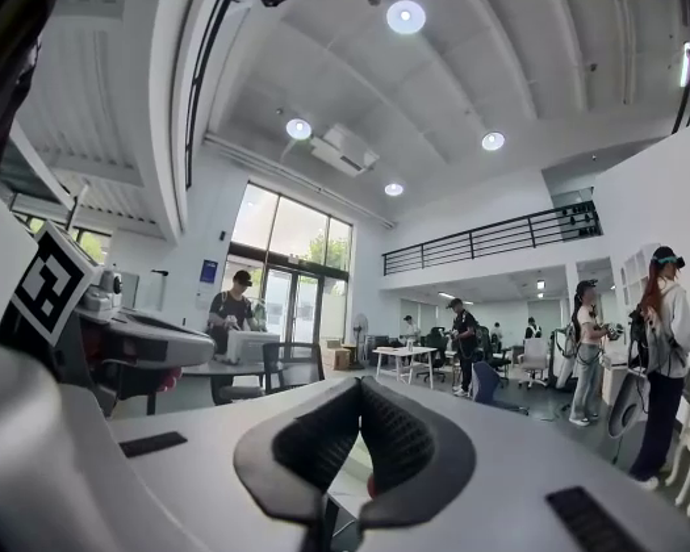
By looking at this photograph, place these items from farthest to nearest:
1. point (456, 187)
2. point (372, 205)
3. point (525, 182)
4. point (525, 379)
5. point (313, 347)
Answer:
point (372, 205), point (456, 187), point (525, 182), point (525, 379), point (313, 347)

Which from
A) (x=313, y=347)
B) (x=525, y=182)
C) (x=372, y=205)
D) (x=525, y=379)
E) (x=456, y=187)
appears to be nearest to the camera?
(x=313, y=347)

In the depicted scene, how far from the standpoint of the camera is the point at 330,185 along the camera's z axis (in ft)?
19.619

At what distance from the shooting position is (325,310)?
5928 millimetres

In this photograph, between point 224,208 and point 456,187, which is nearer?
point 224,208

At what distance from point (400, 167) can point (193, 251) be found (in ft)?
20.528

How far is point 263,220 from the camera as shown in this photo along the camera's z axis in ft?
17.081

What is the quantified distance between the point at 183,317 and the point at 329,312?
3.797 metres

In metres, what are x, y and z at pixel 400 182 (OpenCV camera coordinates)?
(1.915, -3.356, 6.566)

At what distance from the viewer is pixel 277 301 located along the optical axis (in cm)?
519.0

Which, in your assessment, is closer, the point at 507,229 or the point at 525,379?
the point at 525,379

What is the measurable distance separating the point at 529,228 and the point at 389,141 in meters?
4.401

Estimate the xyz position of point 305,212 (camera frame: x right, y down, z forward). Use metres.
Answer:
(-1.226, -1.956, 5.998)

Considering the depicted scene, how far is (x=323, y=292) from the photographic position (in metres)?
5.999

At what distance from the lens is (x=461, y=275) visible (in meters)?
4.760

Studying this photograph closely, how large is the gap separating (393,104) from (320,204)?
3.445 metres

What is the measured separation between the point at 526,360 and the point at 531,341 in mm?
491

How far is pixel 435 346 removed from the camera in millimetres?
3686

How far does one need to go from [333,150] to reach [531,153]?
544.0 centimetres

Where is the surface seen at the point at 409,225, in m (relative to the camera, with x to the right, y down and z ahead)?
(2.240, -1.789, 6.682)

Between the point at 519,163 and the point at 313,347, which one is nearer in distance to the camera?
the point at 313,347

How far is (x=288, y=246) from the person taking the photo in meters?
5.533

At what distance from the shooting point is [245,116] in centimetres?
425.8
